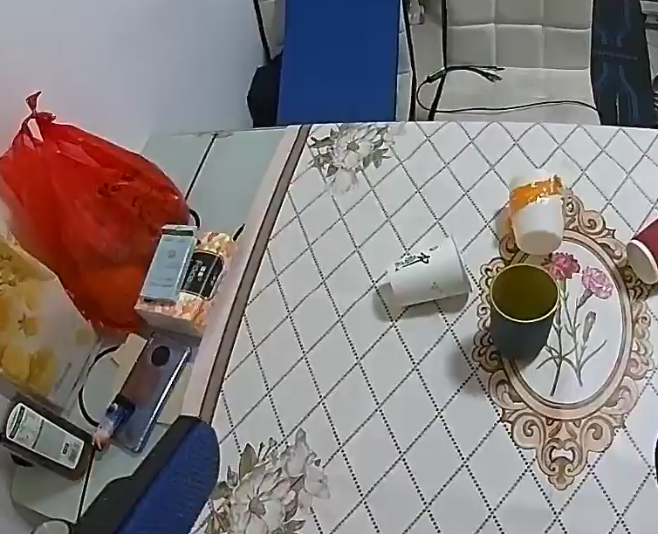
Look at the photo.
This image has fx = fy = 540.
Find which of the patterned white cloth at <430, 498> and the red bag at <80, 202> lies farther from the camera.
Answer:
The red bag.
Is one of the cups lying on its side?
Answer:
Yes, one of the cups is lying on its side.
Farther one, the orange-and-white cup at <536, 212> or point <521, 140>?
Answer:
Point <521, 140>.
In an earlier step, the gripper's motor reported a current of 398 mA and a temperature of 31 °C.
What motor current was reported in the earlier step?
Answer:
The reported motor current was 398 mA.
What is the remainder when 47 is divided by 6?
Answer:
The remainder is 5.
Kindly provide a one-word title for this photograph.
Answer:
Cups
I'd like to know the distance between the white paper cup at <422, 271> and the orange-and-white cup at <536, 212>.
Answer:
15.6 cm.
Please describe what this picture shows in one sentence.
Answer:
The picture shows several cups on a table with a floral and lattice pattern, beside a cluttered side surface holding a red plastic bag, boxes and other small items.
